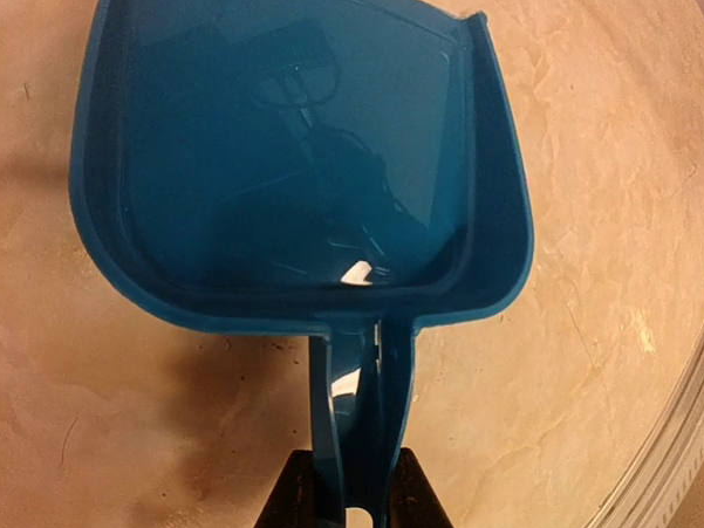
Please report the distance between the lens and the spot at pixel (89, 282).

9.4 centimeters.

Please tell me the depth of the spot at pixel (319, 335) as seen from the camera.

8.2 centimeters.

what's the real distance the spot at pixel (325, 352) to the spot at pixel (319, 335)

0.4 centimeters.

How far off is the spot at pixel (348, 364) from whoever took this picture?

8.6 centimeters.

In this picture, how far from the camera is the spot at pixel (117, 348)?

9.7 centimeters.

How far from the camera would you say the spot at pixel (325, 352) is?

8.1 centimeters.

How far does the spot at pixel (32, 2) lie from the point of view of this shot?

8.3 centimeters.

